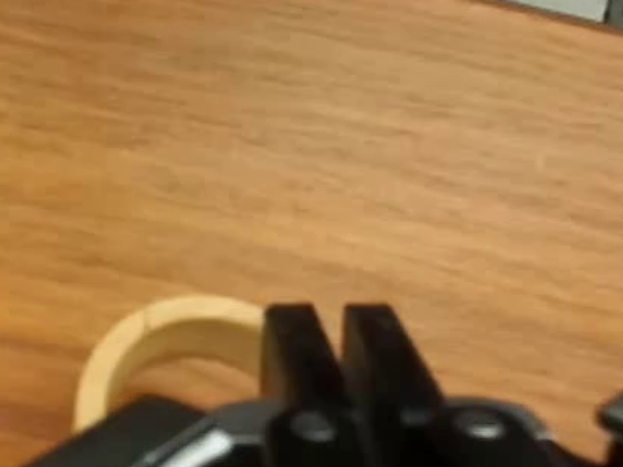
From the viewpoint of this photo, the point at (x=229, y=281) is 222 millimeters away.
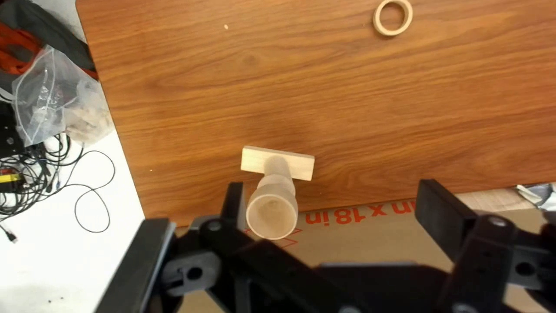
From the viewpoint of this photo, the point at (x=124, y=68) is 424 millimeters away.
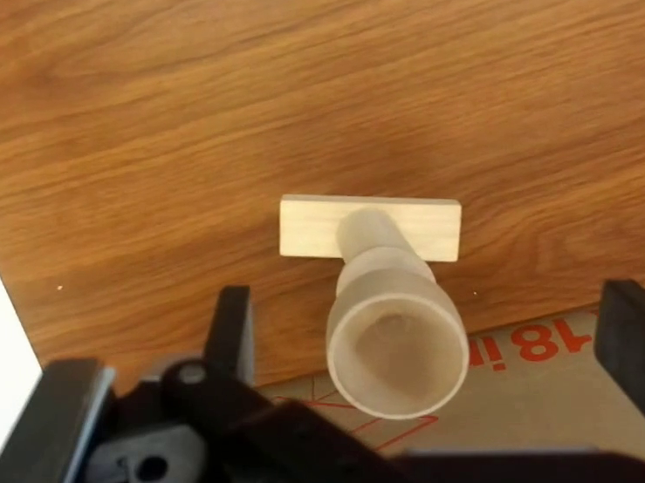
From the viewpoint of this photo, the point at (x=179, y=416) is 109 millimeters away.
